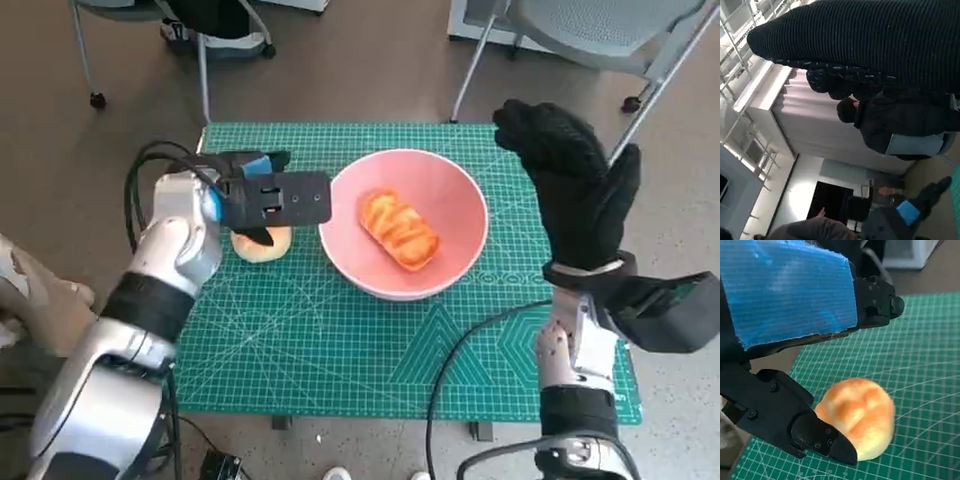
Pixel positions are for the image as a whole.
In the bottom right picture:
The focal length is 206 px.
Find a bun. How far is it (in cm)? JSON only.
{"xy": [859, 416], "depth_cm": 16.9}
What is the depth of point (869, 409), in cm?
17.3
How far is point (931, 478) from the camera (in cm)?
16.7
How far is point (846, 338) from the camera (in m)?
0.30
